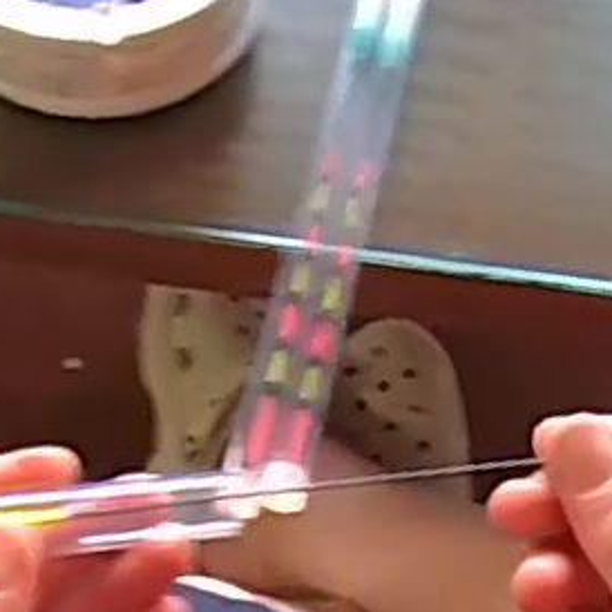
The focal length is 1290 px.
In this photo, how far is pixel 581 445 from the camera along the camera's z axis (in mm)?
290

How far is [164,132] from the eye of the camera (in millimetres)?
597

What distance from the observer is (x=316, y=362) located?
1.638 feet

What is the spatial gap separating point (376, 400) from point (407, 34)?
297mm

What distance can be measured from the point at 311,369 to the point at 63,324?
434mm

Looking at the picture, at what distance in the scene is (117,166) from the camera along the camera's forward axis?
593 millimetres

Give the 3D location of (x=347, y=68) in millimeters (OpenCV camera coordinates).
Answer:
(18, -106, 568)

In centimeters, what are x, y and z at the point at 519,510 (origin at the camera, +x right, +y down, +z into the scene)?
(4.9, 4.7, 30.0)

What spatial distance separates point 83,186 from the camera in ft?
1.93

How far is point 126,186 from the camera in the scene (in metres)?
0.59

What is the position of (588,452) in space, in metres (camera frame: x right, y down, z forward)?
(0.063, 0.033, 0.289)

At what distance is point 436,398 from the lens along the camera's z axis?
0.80 m

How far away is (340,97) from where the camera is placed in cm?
55.8

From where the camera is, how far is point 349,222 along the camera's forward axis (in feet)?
1.74
